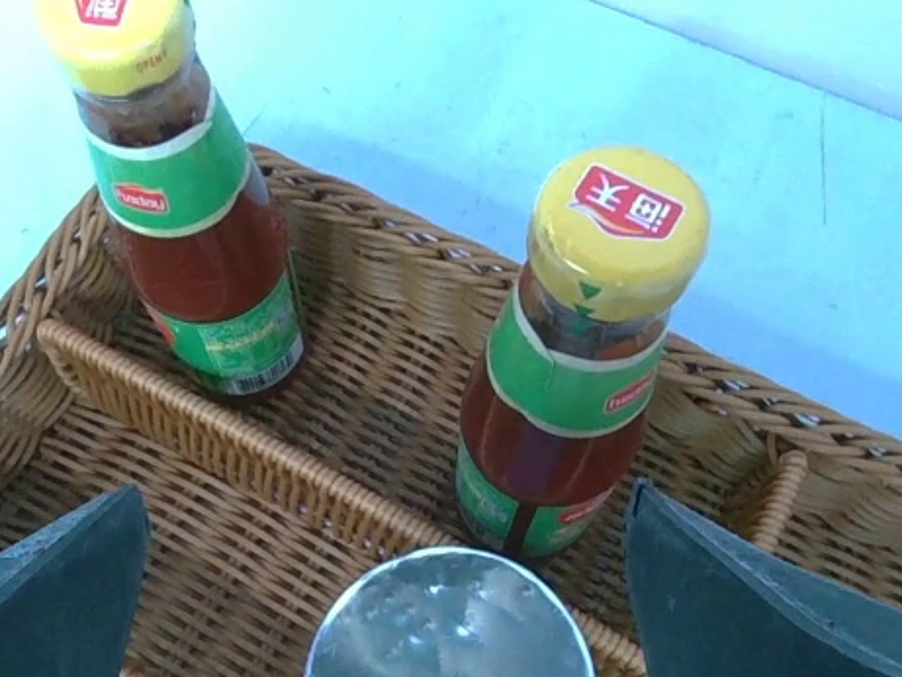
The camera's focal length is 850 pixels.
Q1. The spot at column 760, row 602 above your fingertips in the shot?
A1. No

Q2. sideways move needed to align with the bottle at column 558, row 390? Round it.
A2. Right by 0.04 m

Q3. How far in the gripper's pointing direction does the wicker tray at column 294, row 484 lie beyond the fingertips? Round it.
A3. 0.08 m

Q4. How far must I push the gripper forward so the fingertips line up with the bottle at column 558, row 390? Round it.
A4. 0.04 m

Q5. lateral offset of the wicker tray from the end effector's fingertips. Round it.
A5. Left by 0.03 m

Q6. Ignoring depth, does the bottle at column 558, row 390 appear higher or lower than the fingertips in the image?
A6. Higher

